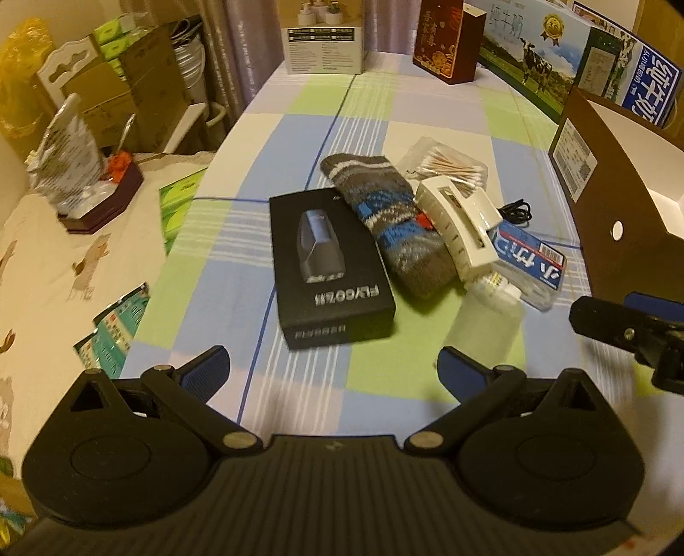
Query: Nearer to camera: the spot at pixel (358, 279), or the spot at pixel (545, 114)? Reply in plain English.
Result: Of the two, the spot at pixel (358, 279) and the spot at pixel (545, 114), the one nearest the camera is the spot at pixel (358, 279).
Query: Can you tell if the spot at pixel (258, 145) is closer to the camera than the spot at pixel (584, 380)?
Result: Nope.
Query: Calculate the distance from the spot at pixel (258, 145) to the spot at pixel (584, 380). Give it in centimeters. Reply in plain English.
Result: The spot at pixel (258, 145) and the spot at pixel (584, 380) are 40.5 cm apart.
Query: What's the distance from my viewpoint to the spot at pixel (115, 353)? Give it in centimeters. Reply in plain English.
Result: Looking through the camera, the spot at pixel (115, 353) is about 48.7 cm away.
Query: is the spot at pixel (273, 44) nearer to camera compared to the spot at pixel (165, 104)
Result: Nope.
